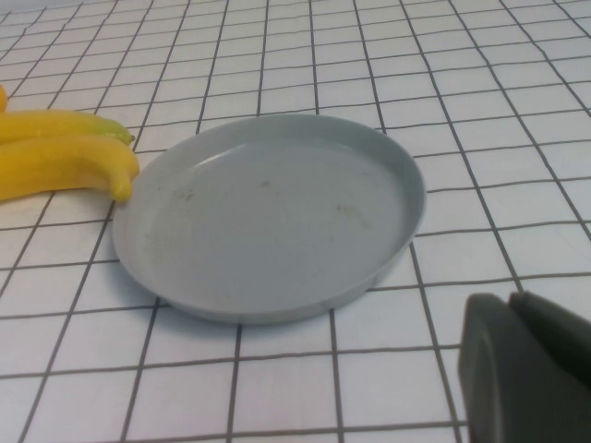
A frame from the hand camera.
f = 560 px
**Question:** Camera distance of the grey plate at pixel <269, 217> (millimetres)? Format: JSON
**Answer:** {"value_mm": 357}

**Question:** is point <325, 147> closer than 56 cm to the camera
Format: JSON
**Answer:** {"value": true}

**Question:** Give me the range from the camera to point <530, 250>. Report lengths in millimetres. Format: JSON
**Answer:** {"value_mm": 311}

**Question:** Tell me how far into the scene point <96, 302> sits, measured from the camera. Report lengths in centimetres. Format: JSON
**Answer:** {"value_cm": 32.3}

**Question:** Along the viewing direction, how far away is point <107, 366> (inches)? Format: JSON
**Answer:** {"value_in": 11.3}

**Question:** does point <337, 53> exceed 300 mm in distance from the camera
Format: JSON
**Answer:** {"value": true}

